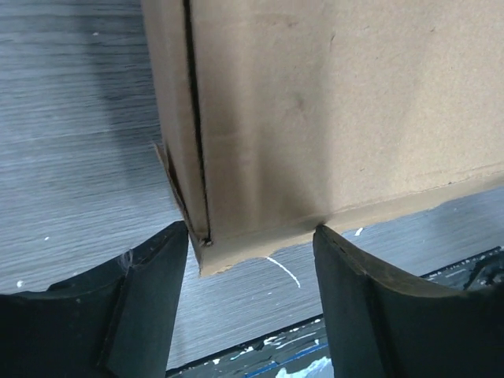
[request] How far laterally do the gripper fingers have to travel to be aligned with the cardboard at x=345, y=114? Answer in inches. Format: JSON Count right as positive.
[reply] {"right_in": 1.6}
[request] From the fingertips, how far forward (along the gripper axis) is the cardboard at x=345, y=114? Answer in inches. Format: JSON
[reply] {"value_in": 0.9}
